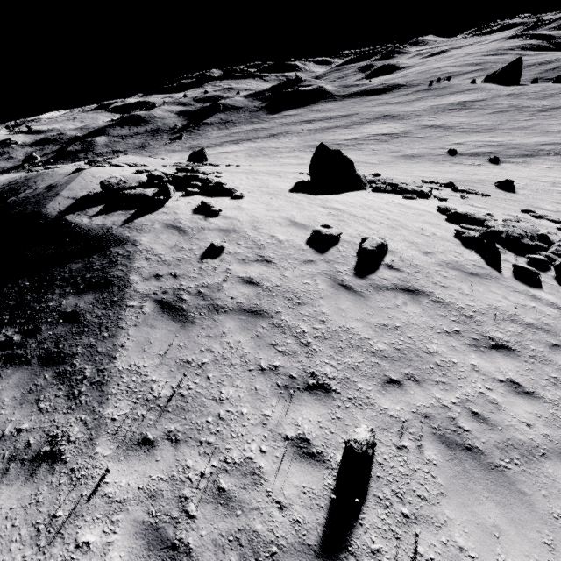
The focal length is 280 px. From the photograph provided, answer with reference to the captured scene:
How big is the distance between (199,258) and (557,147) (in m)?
46.0

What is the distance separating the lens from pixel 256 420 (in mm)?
4449

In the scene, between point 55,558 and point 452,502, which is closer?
point 55,558

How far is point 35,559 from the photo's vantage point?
3.11 metres

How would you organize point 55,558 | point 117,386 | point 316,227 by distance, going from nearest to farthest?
point 55,558
point 117,386
point 316,227

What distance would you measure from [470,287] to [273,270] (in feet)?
18.1

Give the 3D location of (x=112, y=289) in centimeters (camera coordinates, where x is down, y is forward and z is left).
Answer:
(23, 689, 412)

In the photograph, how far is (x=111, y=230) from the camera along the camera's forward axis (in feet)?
29.9

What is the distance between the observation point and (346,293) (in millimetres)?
7113

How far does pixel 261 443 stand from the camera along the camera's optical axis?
4.17 m

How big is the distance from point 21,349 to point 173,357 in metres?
3.47

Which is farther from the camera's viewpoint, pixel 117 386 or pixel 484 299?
pixel 484 299

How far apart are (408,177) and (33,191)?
27.9 m

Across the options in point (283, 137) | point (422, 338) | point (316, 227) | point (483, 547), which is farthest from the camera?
point (283, 137)

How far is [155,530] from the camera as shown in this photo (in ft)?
10.9

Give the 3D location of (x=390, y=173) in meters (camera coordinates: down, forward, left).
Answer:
(-10.94, 28.58, -11.21)

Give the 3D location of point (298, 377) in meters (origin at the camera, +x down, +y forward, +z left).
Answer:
(1.76, 5.10, -0.33)

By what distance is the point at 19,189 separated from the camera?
19.8m

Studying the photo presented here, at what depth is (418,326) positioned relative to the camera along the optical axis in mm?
6305

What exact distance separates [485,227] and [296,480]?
12.6 meters

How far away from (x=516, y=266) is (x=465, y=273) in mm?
1818

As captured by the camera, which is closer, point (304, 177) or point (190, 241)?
point (190, 241)

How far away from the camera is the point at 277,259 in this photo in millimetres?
8203
